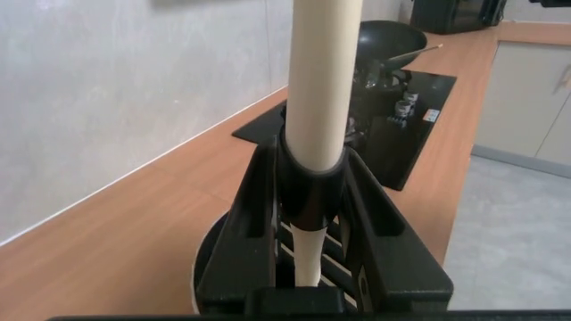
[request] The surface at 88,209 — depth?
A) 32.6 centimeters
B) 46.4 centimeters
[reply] B
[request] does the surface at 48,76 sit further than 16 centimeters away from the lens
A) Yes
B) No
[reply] A
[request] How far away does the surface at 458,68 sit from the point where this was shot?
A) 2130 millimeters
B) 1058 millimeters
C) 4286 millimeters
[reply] B
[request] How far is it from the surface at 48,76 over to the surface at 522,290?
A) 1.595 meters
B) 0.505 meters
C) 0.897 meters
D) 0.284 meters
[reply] A
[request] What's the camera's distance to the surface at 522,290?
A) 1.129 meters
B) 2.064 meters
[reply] A
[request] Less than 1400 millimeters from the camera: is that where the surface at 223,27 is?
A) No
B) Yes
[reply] B
